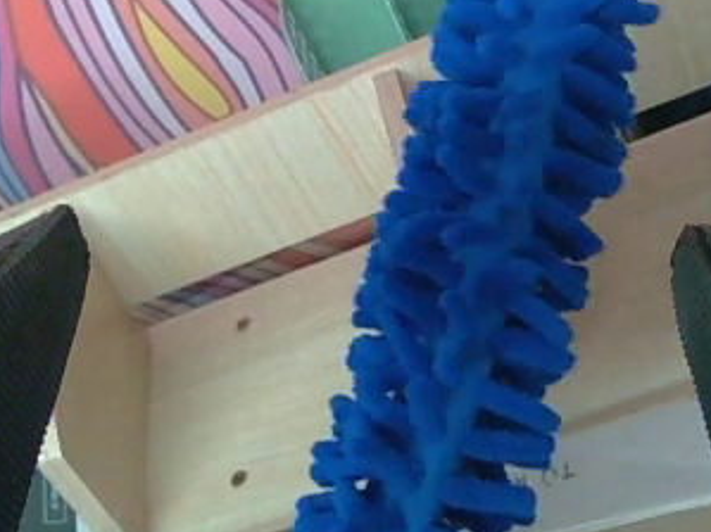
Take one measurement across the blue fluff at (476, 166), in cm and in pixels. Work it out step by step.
True size ≈ 5.6 cm
Edge pixels: (408, 147), (596, 201)
Size in pixels = sqrt((596 - 408)^2 + (201 - 147)^2) = 196 px
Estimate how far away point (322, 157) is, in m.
0.47
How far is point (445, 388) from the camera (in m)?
0.23
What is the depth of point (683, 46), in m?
0.45
